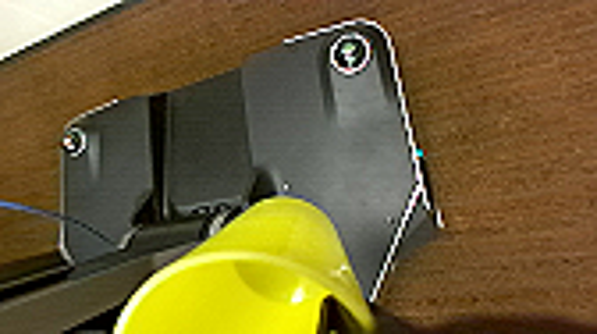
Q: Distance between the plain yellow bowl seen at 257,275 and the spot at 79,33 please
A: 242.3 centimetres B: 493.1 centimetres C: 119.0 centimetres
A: C
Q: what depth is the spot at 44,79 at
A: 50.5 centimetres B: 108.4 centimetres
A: B
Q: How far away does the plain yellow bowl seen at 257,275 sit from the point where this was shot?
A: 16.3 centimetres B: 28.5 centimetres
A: A
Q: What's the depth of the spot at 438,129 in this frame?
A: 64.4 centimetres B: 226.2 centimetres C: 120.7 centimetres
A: A
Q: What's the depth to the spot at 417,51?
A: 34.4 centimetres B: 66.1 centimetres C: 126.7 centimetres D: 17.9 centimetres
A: B
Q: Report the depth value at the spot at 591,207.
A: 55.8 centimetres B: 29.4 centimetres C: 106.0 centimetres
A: A
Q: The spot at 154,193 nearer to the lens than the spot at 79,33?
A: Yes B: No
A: A
